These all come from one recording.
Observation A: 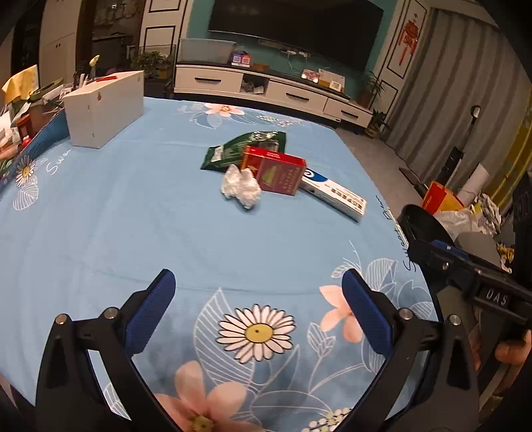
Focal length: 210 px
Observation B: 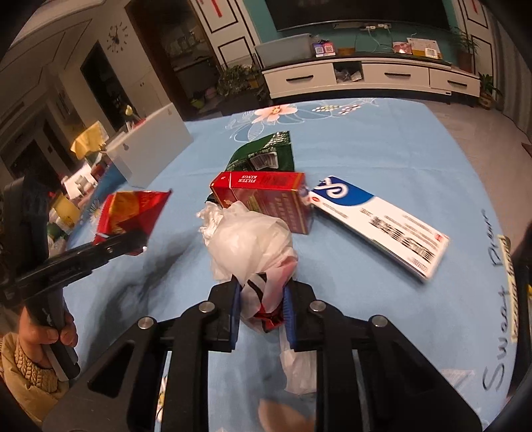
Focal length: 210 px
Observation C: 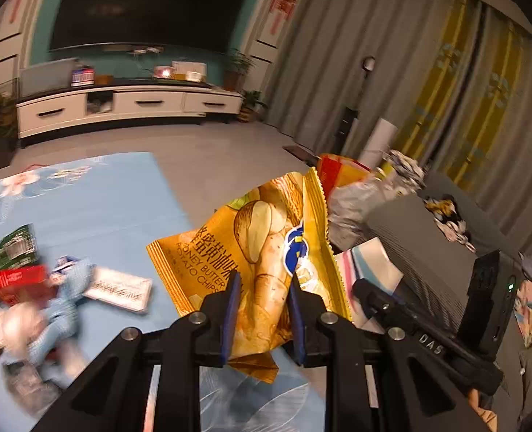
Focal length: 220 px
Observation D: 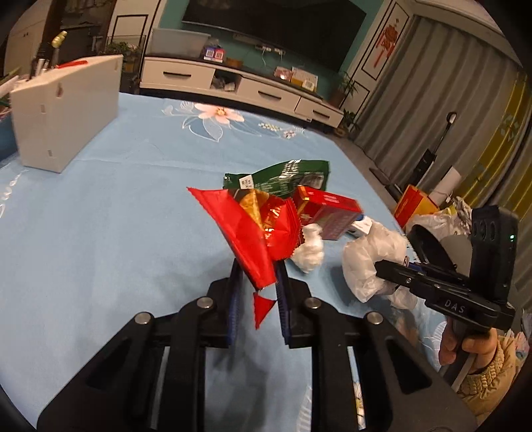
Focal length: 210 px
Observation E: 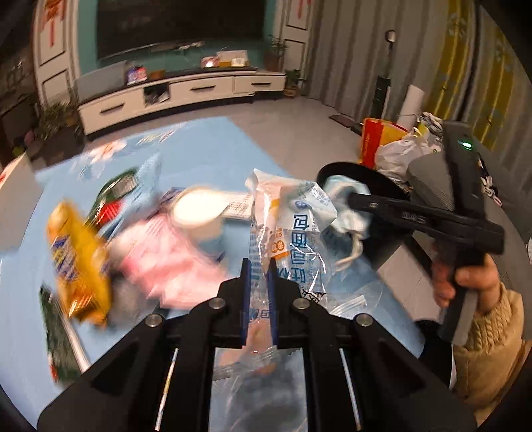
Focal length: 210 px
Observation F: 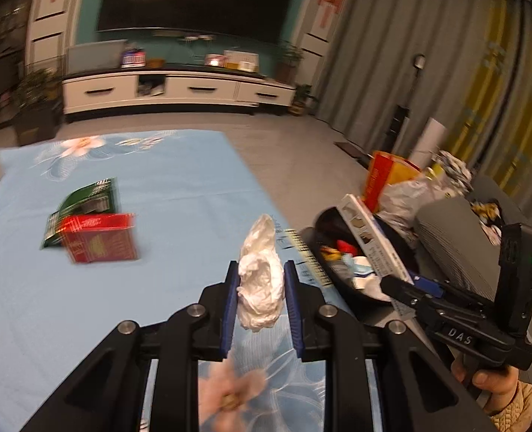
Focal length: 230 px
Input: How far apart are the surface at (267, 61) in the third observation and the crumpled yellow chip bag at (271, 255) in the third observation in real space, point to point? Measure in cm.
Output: 269.1
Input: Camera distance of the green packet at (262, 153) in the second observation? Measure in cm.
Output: 20.4
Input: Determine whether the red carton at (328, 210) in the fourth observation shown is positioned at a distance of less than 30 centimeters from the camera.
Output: Yes.
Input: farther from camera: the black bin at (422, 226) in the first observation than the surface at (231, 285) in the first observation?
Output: Yes.
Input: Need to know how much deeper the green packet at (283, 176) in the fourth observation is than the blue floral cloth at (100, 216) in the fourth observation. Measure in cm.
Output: 6.6
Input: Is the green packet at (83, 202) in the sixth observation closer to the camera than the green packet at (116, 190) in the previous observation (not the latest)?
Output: Yes.
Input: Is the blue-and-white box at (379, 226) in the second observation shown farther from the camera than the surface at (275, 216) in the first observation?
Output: No.
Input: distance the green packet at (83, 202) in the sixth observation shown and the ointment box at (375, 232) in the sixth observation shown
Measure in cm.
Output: 31.3
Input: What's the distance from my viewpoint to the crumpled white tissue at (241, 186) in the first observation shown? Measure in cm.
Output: 25.6
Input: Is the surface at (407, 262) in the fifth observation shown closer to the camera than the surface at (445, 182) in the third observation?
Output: Yes.
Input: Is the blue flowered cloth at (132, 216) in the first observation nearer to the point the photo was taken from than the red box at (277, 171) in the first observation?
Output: Yes.
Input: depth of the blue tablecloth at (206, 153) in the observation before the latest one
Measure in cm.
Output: 40.5
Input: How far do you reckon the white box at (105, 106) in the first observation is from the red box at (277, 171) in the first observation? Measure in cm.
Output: 34.1
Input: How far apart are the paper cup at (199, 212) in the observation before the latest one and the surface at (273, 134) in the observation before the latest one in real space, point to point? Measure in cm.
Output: 137.5
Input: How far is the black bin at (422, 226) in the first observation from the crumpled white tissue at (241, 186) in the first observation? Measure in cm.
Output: 49.7
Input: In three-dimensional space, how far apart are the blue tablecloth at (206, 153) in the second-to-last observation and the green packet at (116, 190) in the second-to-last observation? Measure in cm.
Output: 20.9
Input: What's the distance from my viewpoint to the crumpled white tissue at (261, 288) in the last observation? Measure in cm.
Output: 10.7
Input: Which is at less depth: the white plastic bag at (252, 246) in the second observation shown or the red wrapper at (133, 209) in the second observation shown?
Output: white plastic bag
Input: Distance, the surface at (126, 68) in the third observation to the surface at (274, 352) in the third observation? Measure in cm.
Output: 211.6
